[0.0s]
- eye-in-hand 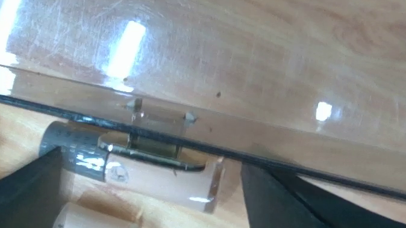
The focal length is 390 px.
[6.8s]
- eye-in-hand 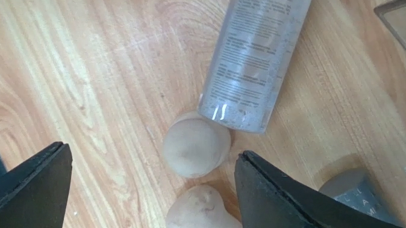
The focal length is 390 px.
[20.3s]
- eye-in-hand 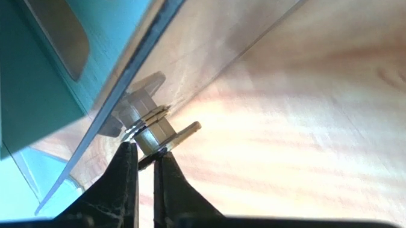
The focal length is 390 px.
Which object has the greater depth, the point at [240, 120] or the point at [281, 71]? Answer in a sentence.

Ranking the point at [240, 120] and the point at [281, 71] by depth, the farther comes out as the point at [240, 120].

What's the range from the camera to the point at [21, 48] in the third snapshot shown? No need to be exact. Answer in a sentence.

Looking through the camera, the point at [21, 48] in the third snapshot shown is about 24 cm away.

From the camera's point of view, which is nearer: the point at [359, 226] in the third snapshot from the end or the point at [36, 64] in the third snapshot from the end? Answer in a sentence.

In the depth comparison of the point at [359, 226] in the third snapshot from the end and the point at [36, 64] in the third snapshot from the end, the closer one is the point at [359, 226] in the third snapshot from the end.

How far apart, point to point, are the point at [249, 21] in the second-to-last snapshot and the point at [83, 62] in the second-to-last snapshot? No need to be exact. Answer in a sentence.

The Euclidean distance from the point at [249, 21] in the second-to-last snapshot to the point at [83, 62] in the second-to-last snapshot measures 12 cm.

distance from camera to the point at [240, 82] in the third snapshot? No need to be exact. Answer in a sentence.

The point at [240, 82] in the third snapshot has a depth from the camera of 16 cm.

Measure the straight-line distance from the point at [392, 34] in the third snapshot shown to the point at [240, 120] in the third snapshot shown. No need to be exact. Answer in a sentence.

The distance from the point at [392, 34] in the third snapshot shown to the point at [240, 120] in the third snapshot shown is 8 cm.

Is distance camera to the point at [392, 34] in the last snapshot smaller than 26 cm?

Yes.

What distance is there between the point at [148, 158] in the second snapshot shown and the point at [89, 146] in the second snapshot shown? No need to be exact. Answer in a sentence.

The point at [148, 158] in the second snapshot shown and the point at [89, 146] in the second snapshot shown sit about 4 cm from each other.

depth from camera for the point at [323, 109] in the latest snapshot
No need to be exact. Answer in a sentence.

Seen from the camera, the point at [323, 109] in the latest snapshot lies at a depth of 14 cm.

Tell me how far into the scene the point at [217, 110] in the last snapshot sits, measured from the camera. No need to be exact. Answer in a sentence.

The camera depth at the point at [217, 110] in the last snapshot is 19 cm.

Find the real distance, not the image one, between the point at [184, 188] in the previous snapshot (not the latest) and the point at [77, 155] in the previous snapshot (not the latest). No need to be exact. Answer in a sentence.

The point at [184, 188] in the previous snapshot (not the latest) and the point at [77, 155] in the previous snapshot (not the latest) are 8 cm apart.

